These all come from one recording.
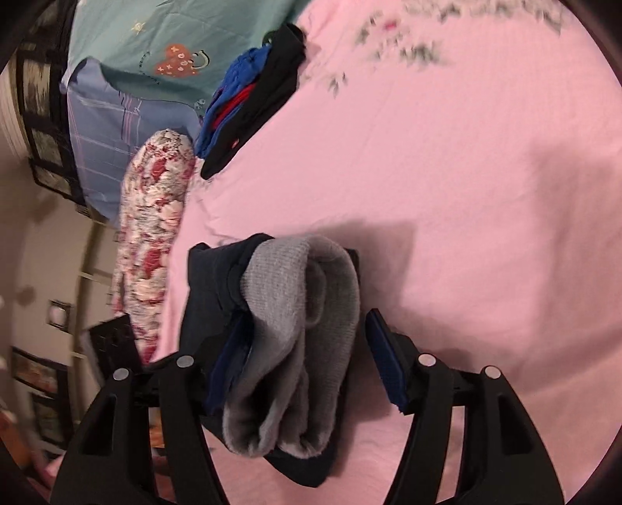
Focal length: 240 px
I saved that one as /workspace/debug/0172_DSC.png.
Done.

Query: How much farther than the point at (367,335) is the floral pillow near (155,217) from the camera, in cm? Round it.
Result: 46
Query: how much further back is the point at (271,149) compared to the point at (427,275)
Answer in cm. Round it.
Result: 17
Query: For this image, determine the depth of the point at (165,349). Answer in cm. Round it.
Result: 44
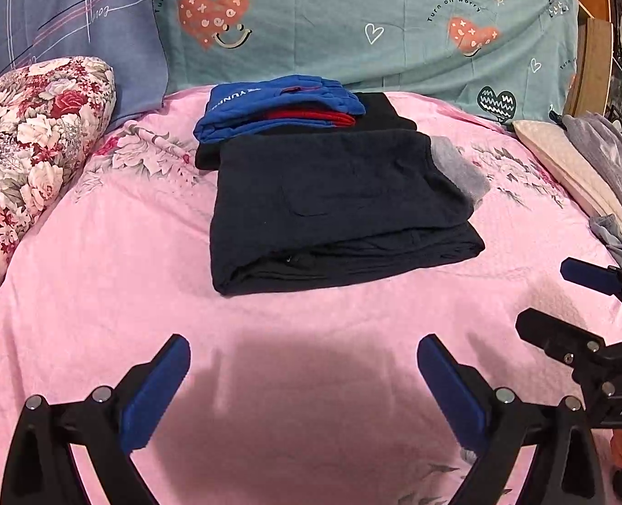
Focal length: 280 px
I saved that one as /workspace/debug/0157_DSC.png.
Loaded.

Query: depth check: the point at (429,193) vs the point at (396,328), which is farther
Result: point at (429,193)
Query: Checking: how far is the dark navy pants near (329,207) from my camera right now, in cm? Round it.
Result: 21
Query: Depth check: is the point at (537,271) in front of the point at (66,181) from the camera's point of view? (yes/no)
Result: Yes.
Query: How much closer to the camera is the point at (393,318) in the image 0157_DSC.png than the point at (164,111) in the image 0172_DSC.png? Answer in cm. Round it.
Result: 36
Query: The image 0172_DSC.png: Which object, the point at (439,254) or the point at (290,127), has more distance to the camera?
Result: point at (290,127)
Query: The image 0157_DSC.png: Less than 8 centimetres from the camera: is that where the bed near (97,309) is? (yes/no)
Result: No.
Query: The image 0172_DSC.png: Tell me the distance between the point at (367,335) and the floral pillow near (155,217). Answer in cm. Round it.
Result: 67
